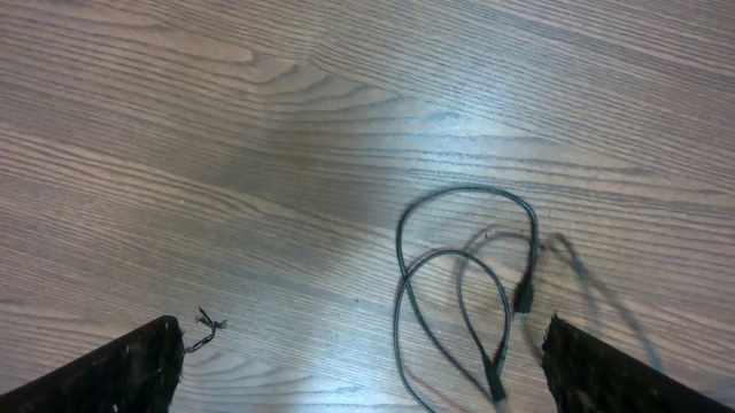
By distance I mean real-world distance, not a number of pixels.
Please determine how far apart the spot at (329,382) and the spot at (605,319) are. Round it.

28 centimeters

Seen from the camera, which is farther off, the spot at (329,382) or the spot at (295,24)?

The spot at (329,382)

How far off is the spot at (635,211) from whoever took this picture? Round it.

35 centimeters

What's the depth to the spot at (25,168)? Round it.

34 centimeters

